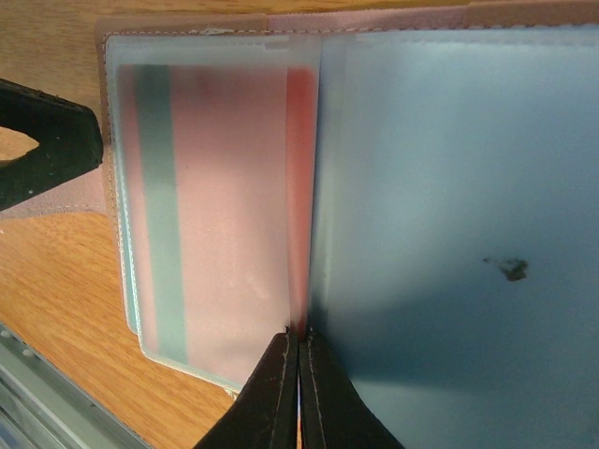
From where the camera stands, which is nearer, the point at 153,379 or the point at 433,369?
the point at 433,369

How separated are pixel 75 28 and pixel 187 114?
68 mm

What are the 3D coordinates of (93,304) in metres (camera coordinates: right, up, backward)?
(-0.088, -0.036, -0.157)

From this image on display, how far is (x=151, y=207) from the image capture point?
0.342 feet

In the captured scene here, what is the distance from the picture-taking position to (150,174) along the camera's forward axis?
10.1 centimetres

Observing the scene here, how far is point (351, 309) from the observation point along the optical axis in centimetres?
8.3

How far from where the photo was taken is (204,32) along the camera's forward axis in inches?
3.73

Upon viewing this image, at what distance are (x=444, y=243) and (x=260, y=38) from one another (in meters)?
0.056

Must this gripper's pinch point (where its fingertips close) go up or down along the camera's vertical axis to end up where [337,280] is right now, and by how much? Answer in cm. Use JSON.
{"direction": "up", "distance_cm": 2.1}

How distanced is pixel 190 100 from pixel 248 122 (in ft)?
0.057

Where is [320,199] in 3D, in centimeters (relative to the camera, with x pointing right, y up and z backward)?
(0.5, 0.5, -8.0)

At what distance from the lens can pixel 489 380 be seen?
72 mm

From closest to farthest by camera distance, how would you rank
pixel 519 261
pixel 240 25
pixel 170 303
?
pixel 519 261 < pixel 240 25 < pixel 170 303

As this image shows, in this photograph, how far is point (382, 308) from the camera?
0.080 metres

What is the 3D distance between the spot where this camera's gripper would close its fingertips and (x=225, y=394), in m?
0.046

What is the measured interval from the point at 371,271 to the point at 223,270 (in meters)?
0.040

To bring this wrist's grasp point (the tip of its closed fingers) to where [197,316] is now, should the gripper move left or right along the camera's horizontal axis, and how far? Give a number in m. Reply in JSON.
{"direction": "left", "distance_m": 0.029}

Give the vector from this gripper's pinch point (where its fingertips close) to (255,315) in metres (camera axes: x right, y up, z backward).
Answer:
(-0.011, 0.009, 0.000)

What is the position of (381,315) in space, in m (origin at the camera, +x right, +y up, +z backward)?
(0.018, -0.020, -0.080)

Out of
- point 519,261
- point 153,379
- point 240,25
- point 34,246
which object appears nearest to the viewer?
point 519,261

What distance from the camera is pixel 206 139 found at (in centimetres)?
8.9

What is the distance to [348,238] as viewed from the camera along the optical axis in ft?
0.260

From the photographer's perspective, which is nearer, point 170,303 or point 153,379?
point 170,303

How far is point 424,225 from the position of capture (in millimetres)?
71

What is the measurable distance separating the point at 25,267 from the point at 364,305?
183 millimetres

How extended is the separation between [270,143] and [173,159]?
30 mm

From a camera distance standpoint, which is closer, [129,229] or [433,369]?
[433,369]
